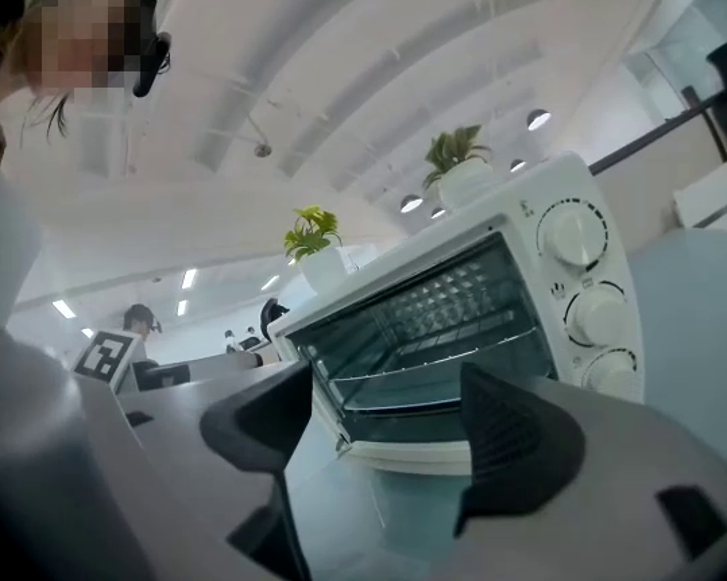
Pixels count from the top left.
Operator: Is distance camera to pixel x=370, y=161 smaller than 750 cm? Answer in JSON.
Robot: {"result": true}
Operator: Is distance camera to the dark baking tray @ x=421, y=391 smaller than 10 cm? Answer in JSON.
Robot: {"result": false}
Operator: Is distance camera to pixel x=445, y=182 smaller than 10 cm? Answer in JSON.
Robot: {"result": false}
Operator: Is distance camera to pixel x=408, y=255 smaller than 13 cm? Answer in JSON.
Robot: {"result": false}
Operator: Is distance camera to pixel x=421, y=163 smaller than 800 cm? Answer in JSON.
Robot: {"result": true}
